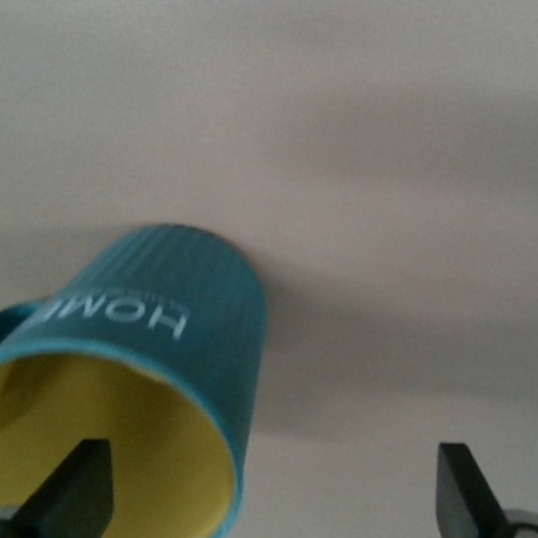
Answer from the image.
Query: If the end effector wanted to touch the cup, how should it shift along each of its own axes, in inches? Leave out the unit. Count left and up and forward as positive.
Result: [1.3, 1.3, -0.6]
